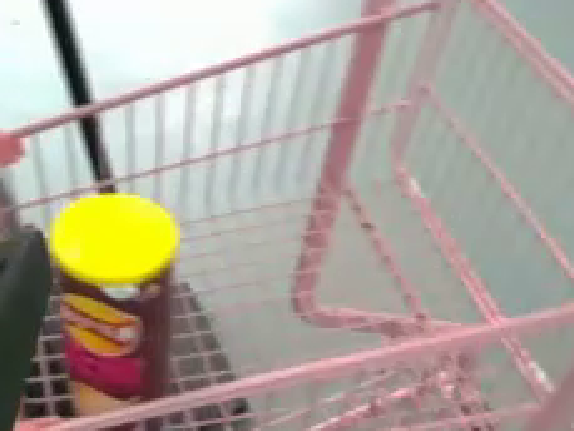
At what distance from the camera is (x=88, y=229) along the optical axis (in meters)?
0.45

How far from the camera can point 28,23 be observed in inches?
82.39

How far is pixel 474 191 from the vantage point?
67.37 inches

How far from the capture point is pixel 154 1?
2.20 metres
